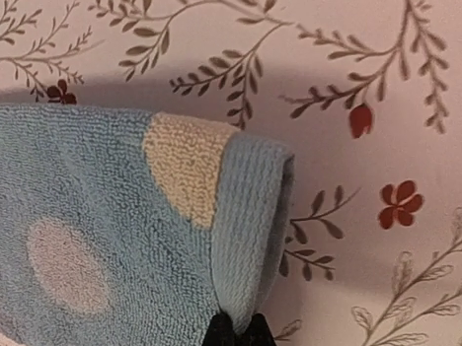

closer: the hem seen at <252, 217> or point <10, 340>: The hem seen at <252, 217>.
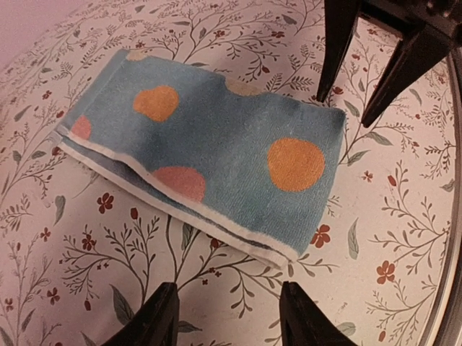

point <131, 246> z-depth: 166 mm.
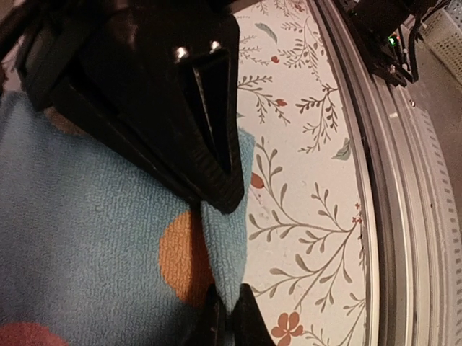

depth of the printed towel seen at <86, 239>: 81 mm.
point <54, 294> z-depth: 69 mm.
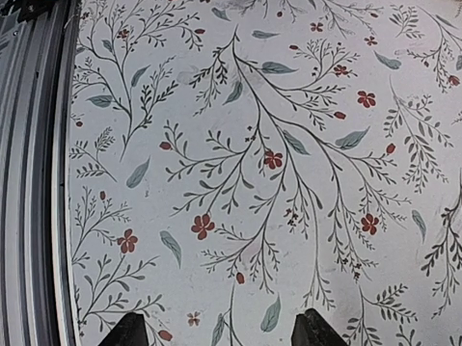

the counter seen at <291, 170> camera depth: 245 mm.
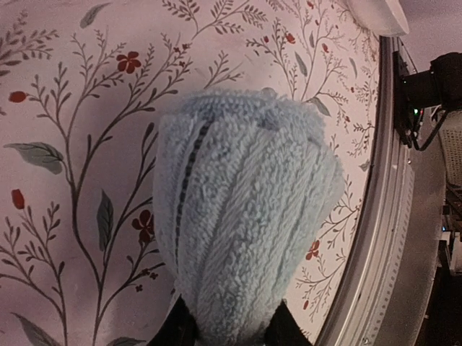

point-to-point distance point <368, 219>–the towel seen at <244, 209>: 261 mm.
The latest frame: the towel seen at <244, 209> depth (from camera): 59 mm.
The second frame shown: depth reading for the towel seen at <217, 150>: 183 mm.
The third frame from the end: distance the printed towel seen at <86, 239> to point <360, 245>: 147 mm.
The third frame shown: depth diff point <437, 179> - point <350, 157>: 33 mm.
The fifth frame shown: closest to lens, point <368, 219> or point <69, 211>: Point <69, 211>.
